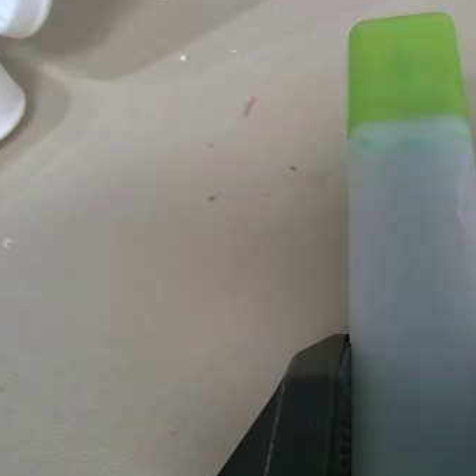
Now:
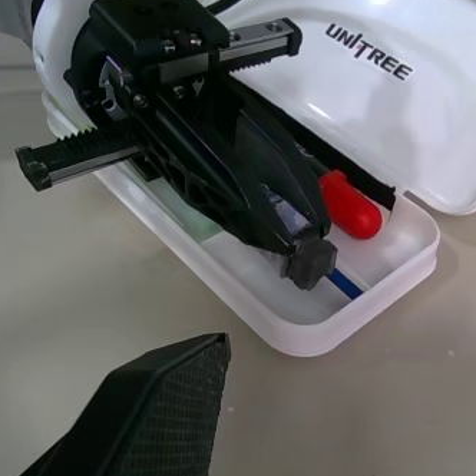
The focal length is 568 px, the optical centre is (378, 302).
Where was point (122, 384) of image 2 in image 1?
on the gripper
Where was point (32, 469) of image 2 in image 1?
on the gripper
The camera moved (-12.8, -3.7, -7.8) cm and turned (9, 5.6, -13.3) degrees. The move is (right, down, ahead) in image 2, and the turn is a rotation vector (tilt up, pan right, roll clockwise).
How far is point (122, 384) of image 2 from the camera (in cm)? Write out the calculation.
Same point in image 1: it moves with the camera, so can't triangulate
Depth by eye ≈ 7.3 cm
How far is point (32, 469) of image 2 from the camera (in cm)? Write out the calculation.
Same point in image 1: it moves with the camera, so can't triangulate
Depth by eye ≈ 6.1 cm
